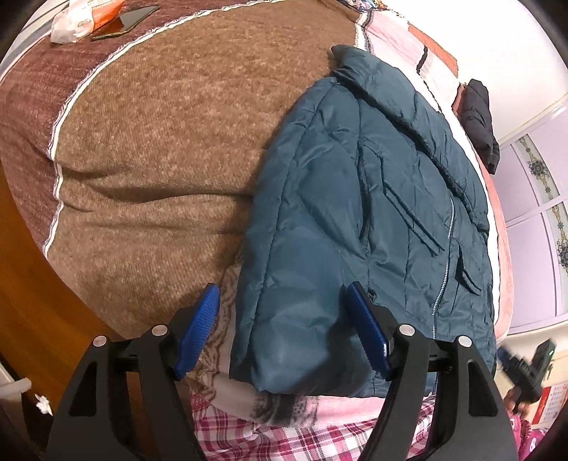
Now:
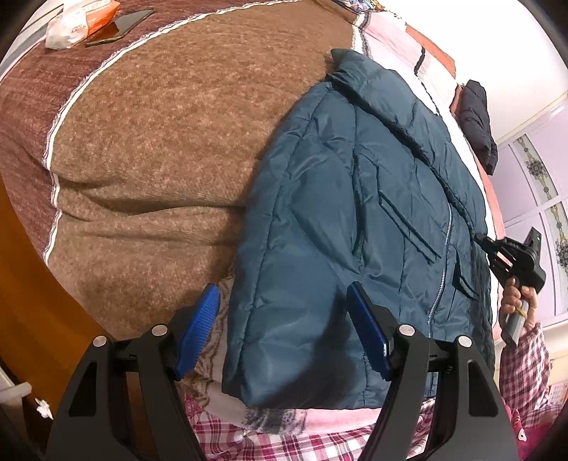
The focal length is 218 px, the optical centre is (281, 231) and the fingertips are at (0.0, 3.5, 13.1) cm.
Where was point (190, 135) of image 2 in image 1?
[197, 125]
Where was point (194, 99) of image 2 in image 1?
[200, 90]
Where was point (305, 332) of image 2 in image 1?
[315, 314]
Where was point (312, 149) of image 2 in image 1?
[318, 139]
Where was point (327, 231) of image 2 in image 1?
[334, 216]
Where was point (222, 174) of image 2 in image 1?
[229, 162]
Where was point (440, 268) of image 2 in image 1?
[443, 261]
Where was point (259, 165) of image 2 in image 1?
[266, 153]
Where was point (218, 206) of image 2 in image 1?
[225, 194]
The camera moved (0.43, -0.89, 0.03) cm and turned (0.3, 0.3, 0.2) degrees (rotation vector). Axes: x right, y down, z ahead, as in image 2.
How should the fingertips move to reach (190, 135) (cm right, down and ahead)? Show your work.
In image 1: (197, 125)
Lens distortion: too large to triangulate
Estimated depth ≈ 17.0 cm
Right of the camera ≈ -8.2 cm
Down from the camera ≈ -8.6 cm
From the fingertips = (right, down, depth) − fingertips = (-8.2, -8.6, 17.0) − (0.0, 3.5, 13.1) = (-8.2, -12.1, 3.9) cm
If I closed now, would that point be between the fingertips? no
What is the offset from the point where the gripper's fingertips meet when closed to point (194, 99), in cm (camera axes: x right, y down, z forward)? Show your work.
In image 1: (200, 90)
Lens distortion: too large to triangulate
Estimated depth ≈ 17.9 cm
Right of the camera ≈ -8.9 cm
Down from the camera ≈ -13.5 cm
From the fingertips = (right, down, depth) − fingertips = (-8.9, -13.5, 17.9) − (0.0, 3.5, 13.1) = (-8.9, -17.0, 4.8) cm
If I closed now, would that point be between the fingertips? no
